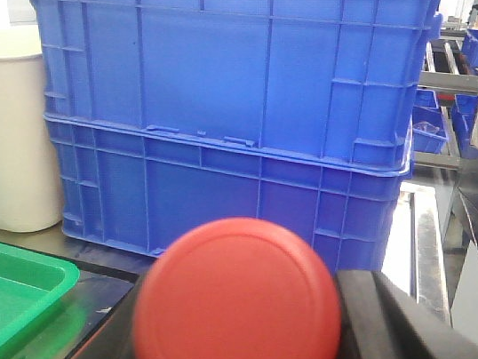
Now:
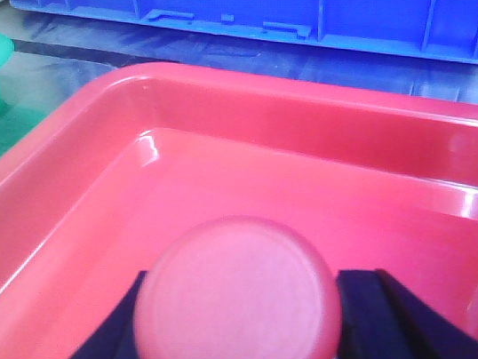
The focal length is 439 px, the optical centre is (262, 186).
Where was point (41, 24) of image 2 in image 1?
[81, 246]
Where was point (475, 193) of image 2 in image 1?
out of view
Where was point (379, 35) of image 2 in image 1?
hidden
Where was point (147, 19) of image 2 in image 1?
[152, 253]
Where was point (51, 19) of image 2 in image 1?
[88, 244]
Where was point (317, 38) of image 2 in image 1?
hidden
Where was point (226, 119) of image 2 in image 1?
hidden
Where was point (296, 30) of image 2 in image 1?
hidden
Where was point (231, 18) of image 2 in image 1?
hidden
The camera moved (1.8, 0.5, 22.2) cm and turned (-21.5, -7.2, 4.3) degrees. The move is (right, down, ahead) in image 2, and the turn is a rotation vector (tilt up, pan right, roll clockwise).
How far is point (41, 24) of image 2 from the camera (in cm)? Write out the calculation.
Match in image 1: (81, 246)
Lens distortion: small
Without the rotation = (81, 246) rotated by (21.5, 7.2, -4.3) degrees = (140, 91)
Shift in x = 140 − 41 = 99 px
Pixels from centre = 140 − 262 = -122 px
Depth = (focal length × move right − pixels from centre × move ahead) / shift = (439 × 1.8 − (-122) × 22.2) / 99 = (790.2 − (-2708.4)) / 99 = 3498.6 / 99 = 35.3 cm
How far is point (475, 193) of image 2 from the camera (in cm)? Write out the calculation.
Match in image 1: out of view, so can't triangulate
Depth by eye ≈ 19.4 cm
